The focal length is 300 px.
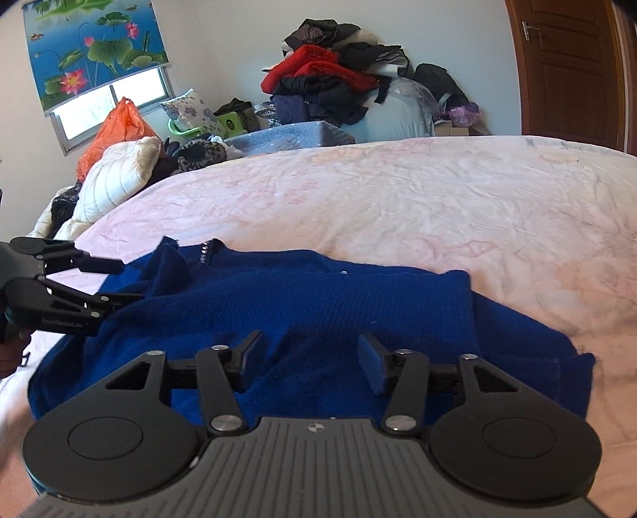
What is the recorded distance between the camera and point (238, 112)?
2384 millimetres

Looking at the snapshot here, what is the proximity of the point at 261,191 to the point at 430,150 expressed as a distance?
27.5cm

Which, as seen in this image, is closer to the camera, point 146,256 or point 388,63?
point 146,256

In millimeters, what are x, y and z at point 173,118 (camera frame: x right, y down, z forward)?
(-1122, -1163, 1931)

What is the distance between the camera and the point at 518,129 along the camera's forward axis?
1.596 m

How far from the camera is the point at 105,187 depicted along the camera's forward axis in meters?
0.691

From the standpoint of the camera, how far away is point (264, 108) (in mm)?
1617

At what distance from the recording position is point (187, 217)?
17.70 inches

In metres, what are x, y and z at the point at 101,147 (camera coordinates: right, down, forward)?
(-0.819, -0.454, 0.848)

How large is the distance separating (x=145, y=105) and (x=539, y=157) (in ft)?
8.844

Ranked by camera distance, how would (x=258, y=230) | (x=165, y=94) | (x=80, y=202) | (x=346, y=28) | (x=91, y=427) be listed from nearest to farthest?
(x=91, y=427)
(x=258, y=230)
(x=80, y=202)
(x=346, y=28)
(x=165, y=94)

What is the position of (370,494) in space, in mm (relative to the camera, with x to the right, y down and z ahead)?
(9, 37, 37)

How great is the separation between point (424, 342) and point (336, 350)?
0.149 feet

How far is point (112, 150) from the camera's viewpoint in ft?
2.622

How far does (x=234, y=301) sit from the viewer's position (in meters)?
0.186

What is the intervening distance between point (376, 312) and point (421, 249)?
0.351 feet

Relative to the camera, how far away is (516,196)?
26.6 cm

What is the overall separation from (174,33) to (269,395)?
314.5 cm

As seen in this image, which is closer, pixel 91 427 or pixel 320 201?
pixel 91 427

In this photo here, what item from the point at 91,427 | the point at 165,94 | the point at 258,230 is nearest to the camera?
the point at 91,427

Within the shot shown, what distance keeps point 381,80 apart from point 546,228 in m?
1.716

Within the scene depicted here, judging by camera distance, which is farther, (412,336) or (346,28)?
(346,28)

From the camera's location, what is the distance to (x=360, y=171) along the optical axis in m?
0.418
